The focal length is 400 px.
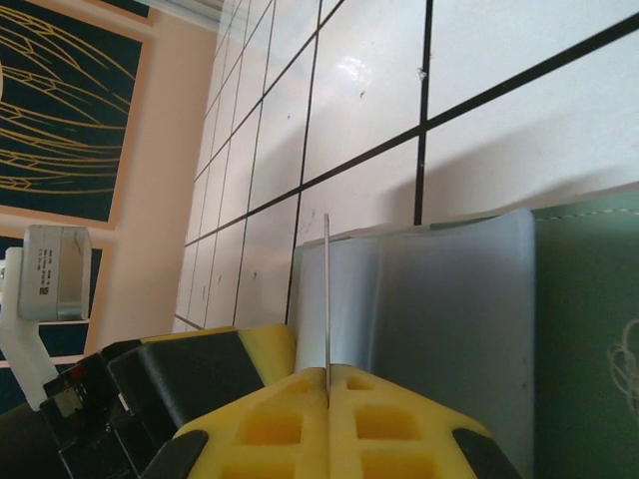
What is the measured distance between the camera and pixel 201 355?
0.481ft

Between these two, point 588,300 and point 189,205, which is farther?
point 189,205

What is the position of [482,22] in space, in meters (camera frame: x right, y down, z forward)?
(0.049, -0.066, 0.117)

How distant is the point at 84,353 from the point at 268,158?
1.548 feet

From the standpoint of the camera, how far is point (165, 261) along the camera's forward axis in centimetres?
62.5

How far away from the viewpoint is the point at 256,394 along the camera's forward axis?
77 millimetres

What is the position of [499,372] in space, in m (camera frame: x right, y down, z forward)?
(0.041, 0.029, 0.089)

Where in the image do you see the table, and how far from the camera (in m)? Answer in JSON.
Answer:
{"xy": [479, 91], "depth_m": 0.114}

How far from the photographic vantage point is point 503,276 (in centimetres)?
9.2

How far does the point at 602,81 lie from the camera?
0.274 feet

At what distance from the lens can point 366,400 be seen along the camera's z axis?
7.3 cm

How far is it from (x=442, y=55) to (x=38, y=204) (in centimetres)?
62.3

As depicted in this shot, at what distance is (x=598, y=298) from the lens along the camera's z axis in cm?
7.7

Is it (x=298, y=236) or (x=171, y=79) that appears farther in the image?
(x=171, y=79)

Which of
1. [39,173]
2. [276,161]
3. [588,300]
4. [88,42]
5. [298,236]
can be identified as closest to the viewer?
[588,300]

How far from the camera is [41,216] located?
0.565 metres

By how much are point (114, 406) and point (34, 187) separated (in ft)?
1.735

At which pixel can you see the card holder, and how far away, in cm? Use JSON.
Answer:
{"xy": [584, 330], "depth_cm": 7.8}

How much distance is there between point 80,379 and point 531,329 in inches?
7.56
